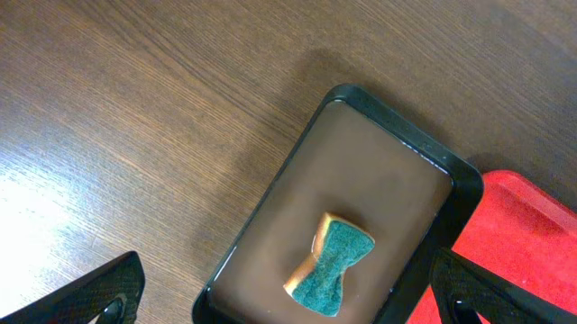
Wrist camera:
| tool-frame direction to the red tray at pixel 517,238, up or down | Down. |
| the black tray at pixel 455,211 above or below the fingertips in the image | Above. |
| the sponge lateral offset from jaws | 52 millimetres right. |
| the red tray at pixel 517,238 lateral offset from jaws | 266 millimetres right. |
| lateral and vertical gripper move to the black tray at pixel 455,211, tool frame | 178 millimetres right; 114 millimetres down. |
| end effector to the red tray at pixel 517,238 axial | 195 millimetres. |
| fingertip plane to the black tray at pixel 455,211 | 188 millimetres. |
